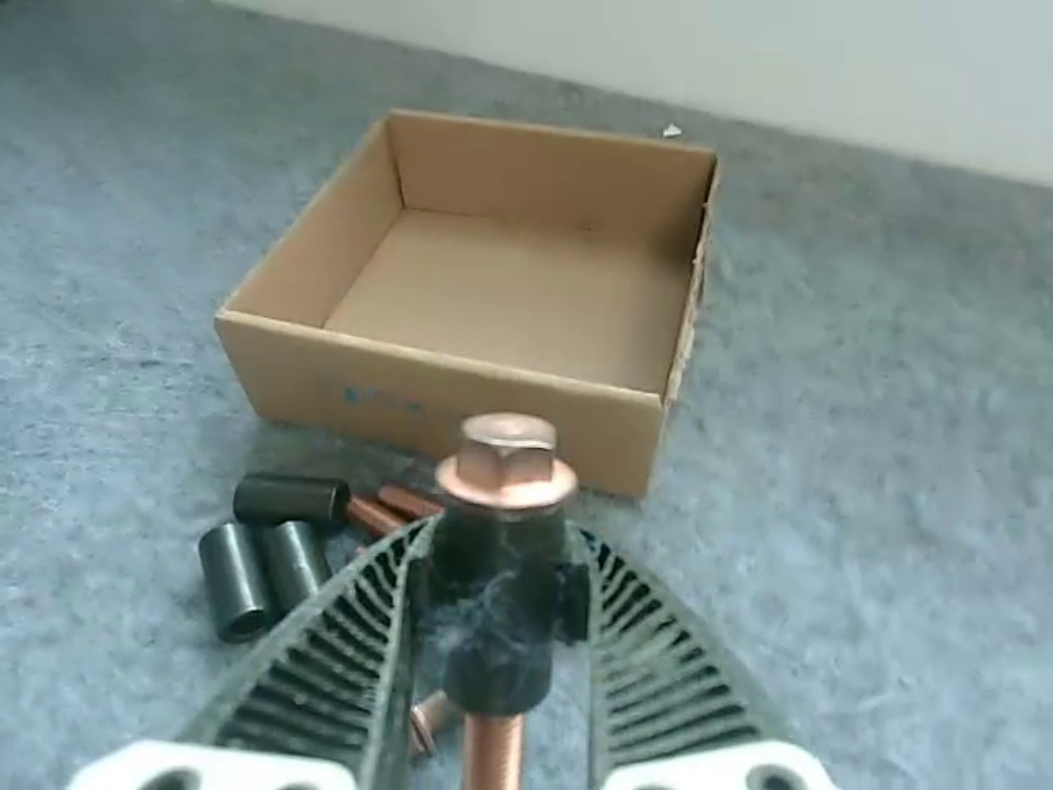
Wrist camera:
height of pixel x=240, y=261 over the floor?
0 mm
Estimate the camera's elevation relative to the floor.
221 mm
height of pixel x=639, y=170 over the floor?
43 mm
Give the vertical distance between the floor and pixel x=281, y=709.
139 mm
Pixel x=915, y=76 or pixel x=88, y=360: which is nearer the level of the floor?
pixel x=88, y=360
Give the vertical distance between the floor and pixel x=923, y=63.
50 mm
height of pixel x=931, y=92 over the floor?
37 mm
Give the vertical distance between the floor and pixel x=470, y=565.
126 mm
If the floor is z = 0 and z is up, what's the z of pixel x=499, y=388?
49 mm
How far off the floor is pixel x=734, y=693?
134 mm
